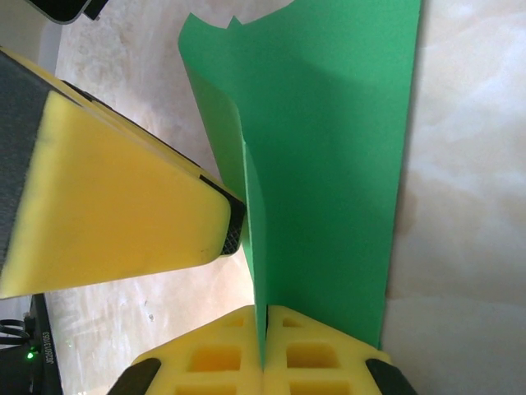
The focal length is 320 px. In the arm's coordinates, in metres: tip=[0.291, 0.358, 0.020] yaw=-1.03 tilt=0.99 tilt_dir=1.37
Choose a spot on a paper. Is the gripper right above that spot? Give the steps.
Paper: at (329, 147)
Going straight down, the gripper lands at: (286, 318)
Error right in the picture ≈ 0.020 m
Error up in the picture ≈ 0.049 m
Picture right, in the arm's axes = (cos(yaw), sin(yaw)) = (cos(-1.03), sin(-1.03)) = (0.515, -0.857)
Picture up, in the arm's axes = (-sin(yaw), cos(yaw)) = (0.857, 0.515)
Move = error right * picture right + error up * picture up = 0.020 * (0.515, -0.857) + 0.049 * (0.857, 0.515) = (0.052, 0.008) m
Goal = tip + move = (0.291, 0.358) + (0.052, 0.008) = (0.343, 0.366) m
Length of the move = sqrt(0.052^2 + 0.008^2) = 0.053 m
Lined up (within 0.02 m)? 0.053 >= 0.02, so no
